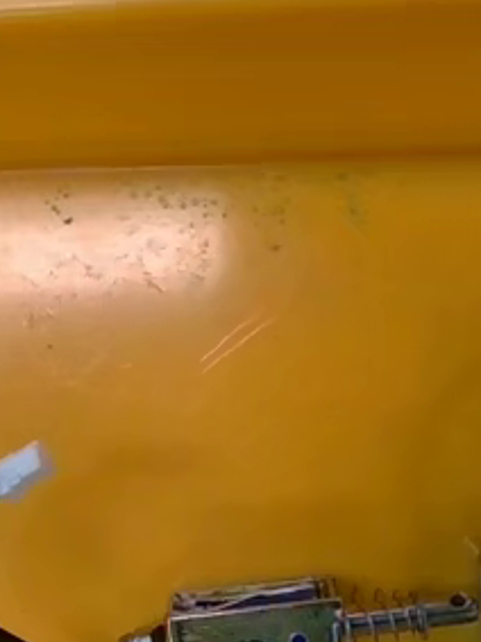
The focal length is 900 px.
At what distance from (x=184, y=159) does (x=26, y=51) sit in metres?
0.06

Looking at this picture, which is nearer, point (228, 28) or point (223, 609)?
point (228, 28)

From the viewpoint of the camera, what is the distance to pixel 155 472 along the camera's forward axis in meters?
0.16

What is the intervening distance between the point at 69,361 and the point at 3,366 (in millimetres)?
13

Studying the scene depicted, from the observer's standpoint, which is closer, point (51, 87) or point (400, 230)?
point (51, 87)

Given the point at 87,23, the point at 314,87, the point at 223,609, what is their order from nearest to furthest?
the point at 87,23 → the point at 314,87 → the point at 223,609

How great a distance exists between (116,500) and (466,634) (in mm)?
68

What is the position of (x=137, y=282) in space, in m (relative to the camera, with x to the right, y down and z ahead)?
(-0.019, -0.007, 0.163)

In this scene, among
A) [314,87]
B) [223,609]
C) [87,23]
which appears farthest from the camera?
[223,609]

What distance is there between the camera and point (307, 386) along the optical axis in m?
0.16

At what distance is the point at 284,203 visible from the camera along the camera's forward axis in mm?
161

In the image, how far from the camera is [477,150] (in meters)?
0.16

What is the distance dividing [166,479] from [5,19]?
90 mm

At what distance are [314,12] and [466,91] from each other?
0.04 metres

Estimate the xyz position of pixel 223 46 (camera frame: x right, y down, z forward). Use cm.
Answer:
(-0.2, -3.2, 10.7)

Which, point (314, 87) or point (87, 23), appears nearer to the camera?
point (87, 23)

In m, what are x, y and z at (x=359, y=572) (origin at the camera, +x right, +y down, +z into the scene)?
(0.021, 0.046, 0.160)

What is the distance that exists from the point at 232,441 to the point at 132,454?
19 millimetres

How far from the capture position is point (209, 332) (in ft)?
0.53

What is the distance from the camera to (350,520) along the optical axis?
160 millimetres

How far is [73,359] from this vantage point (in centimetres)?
16.3

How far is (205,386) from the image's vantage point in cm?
16.2

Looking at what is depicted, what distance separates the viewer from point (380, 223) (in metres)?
0.16
